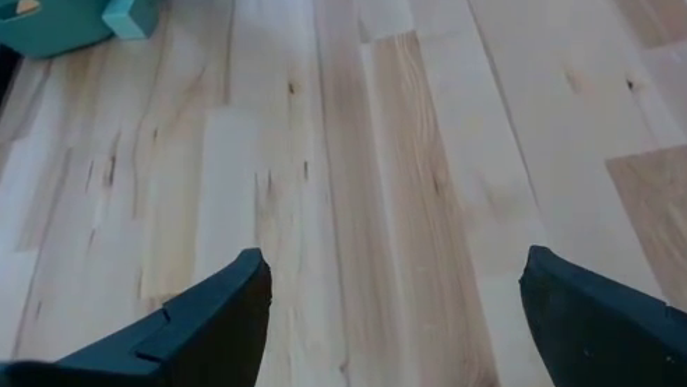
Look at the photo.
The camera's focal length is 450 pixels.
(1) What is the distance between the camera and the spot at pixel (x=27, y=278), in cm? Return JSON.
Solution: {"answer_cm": 33}
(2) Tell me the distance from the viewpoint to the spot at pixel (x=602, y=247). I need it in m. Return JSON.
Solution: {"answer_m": 0.24}
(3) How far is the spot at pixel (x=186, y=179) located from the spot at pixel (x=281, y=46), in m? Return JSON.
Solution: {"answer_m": 0.14}
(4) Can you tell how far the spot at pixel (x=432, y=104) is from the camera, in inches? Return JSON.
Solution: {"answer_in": 12}
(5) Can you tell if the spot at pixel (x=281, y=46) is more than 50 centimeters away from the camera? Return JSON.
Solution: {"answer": false}
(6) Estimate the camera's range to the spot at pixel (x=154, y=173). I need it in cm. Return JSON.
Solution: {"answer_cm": 35}
